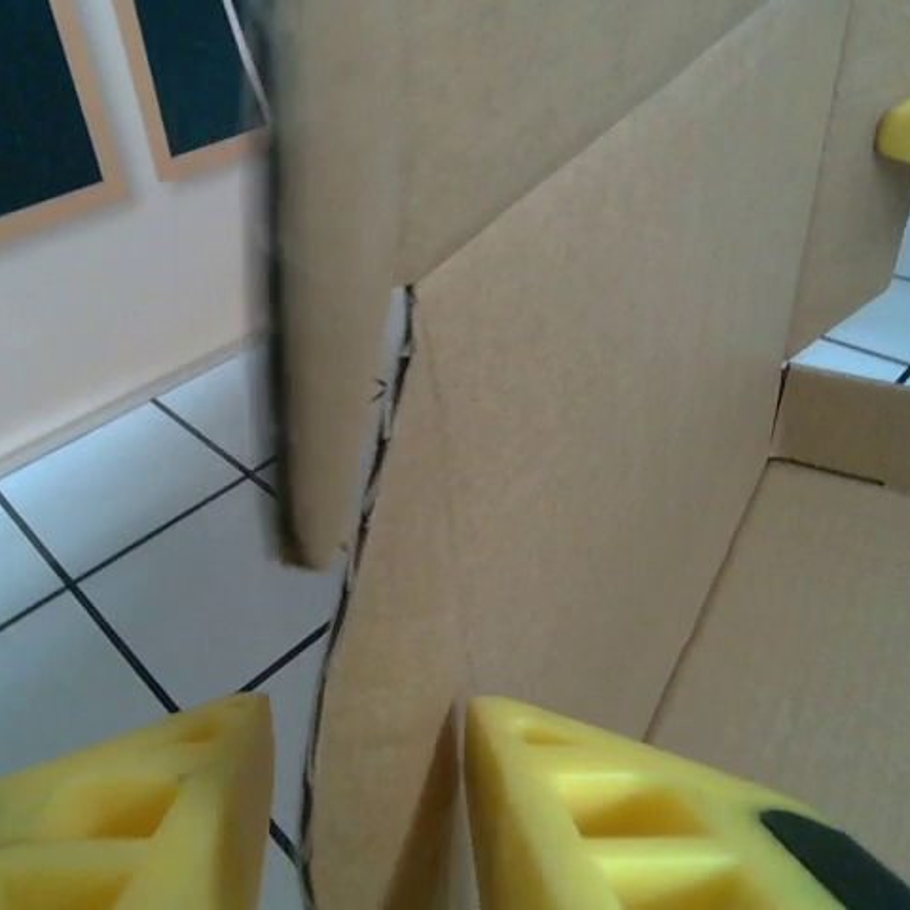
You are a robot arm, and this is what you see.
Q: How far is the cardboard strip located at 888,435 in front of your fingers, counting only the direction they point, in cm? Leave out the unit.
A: 21.6
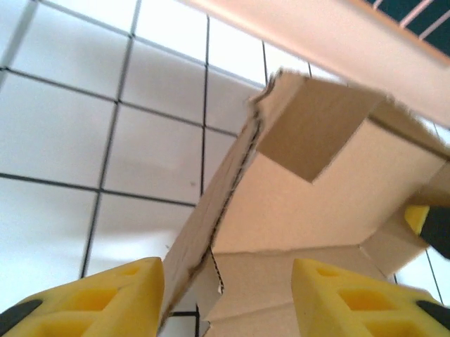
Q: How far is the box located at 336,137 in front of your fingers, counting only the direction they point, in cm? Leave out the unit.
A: 6.4
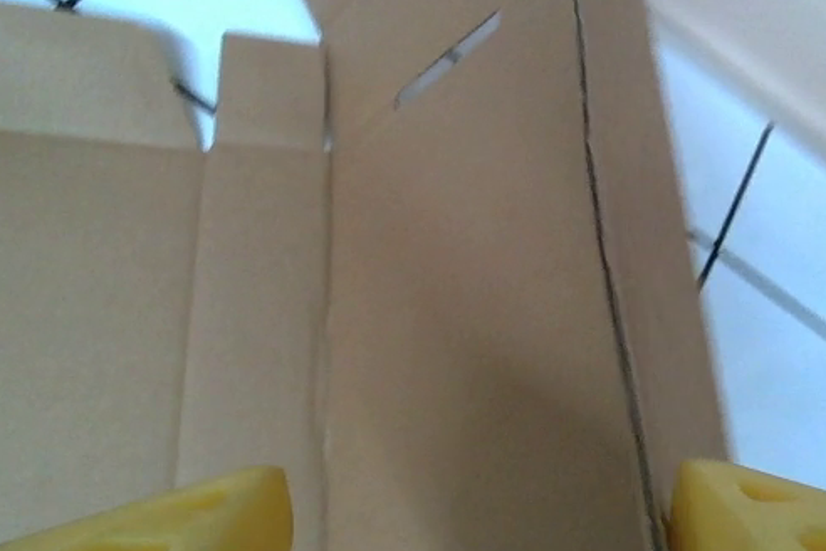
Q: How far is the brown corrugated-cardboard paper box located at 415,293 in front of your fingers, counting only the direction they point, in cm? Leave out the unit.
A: 10.8
